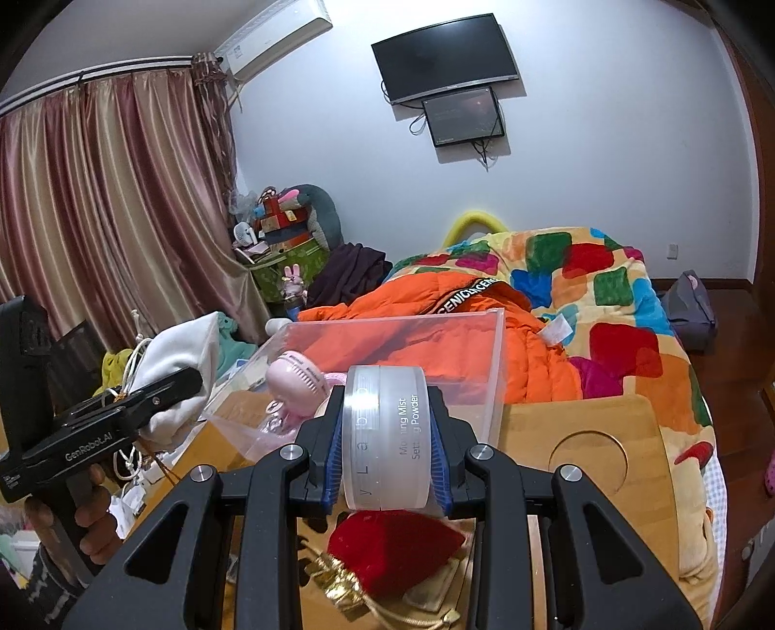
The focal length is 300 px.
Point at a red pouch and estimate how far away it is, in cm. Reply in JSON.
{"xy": [388, 552], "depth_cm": 14.6}
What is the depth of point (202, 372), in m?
0.171
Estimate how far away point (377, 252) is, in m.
1.211
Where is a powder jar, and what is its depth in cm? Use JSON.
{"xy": [385, 436], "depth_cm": 9.3}
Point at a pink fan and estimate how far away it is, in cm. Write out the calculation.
Position in the image: (295, 378)
Endpoints: (272, 362), (320, 403)
Apparent size = √((320 − 272)² + (403 − 362)²) = 63 px
Real size ≈ 5.6 cm
Depth = focal length × real size ÷ apparent size = 300 × 5.6 ÷ 63 = 26.7 cm
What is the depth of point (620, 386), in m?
0.354
